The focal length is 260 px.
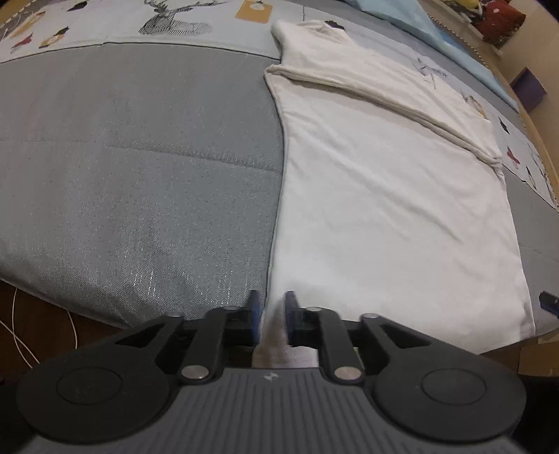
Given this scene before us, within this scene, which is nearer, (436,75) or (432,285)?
(432,285)

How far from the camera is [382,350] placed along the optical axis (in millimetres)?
70

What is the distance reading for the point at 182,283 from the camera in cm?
18.7

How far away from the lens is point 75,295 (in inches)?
6.42

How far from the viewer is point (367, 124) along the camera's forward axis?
29.6 centimetres

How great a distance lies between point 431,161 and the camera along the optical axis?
306 mm

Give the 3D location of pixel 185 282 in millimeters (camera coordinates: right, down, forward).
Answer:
(-66, 36, 188)

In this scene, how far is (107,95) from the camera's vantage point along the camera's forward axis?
0.23m

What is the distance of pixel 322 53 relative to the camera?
1.058 feet

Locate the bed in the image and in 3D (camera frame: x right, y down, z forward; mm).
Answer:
(140, 174), at (-119, -54, 209)

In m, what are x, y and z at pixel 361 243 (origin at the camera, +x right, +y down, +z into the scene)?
(0.082, 0.008, 0.233)

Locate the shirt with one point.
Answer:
(384, 182)

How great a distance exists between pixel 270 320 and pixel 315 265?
6.4 centimetres

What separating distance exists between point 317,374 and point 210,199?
0.595 ft

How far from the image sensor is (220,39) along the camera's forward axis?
30.4cm

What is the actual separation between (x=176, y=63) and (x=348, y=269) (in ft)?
1.05

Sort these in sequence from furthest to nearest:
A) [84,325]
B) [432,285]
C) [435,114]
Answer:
[435,114] > [432,285] > [84,325]

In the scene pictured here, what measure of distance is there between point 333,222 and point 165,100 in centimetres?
22.2

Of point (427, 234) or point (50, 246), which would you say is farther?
point (427, 234)
